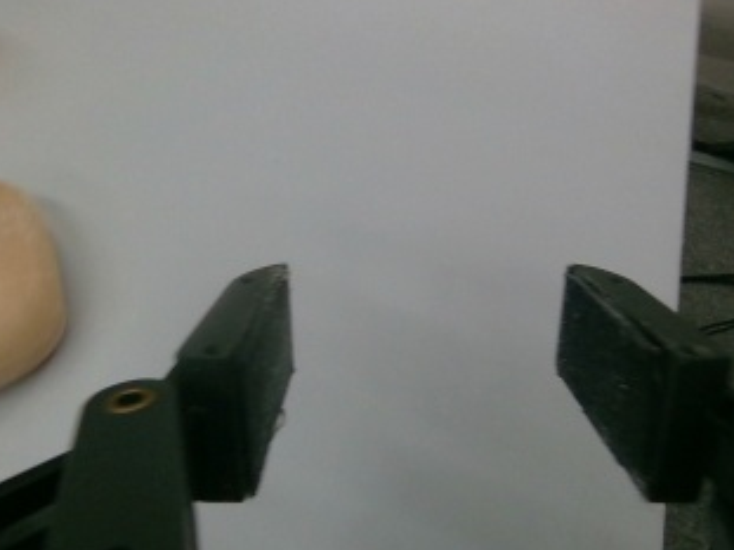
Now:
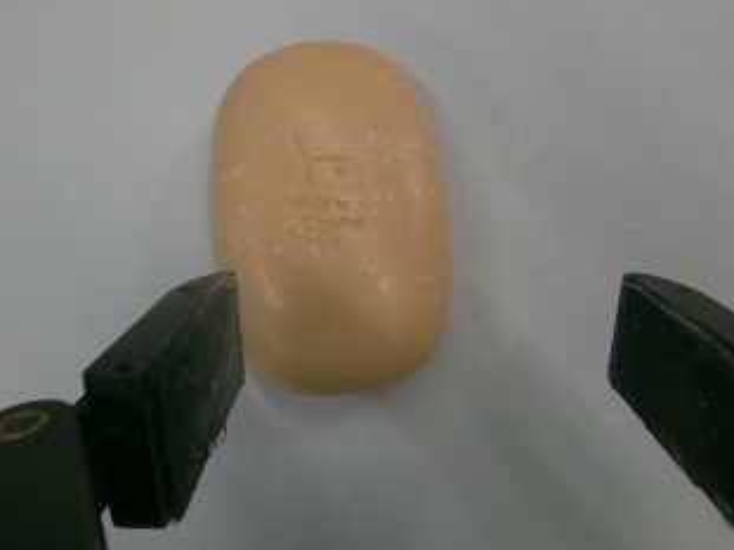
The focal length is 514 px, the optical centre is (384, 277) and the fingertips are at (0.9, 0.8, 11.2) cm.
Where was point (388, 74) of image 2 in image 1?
[14, 196]
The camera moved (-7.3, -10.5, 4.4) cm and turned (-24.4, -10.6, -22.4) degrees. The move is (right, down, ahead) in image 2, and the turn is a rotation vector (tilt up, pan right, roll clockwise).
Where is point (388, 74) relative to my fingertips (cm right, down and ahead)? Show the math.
Same point in image 1: (14, 196)
Lens distortion: small
Without the rotation = (14, 196) rotated by (24.4, 10.6, 22.4) degrees = (184, -177)
Shift in y = -177 − 74 = -251 px
Pixels from centre = -177 − 277 = -454 px
Depth = (focal length × move down − pixels from centre × move ahead) ÷ shift = (514 × (-10.5) − (-454) × 4.4) ÷ (-251) = (-5397 − (-1997.6)) ÷ (-251) = -3399.4 ÷ (-251) = 13.5 cm
Right of the camera = (x − centre x) × depth ÷ focal length = (388 − 384) × 13.5 ÷ 514 = 0.1 cm
Down from the camera = (y − centre y) × depth ÷ focal length = (74 − 277) × 13.5 ÷ 514 = -5.3 cm
Offset = (right, down, depth) − fingertips = (0.1, -5.3, 13.5) − (0.9, 0.8, 11.2) = (-0.8, -6.1, 2.3) cm
Between the fingers? no
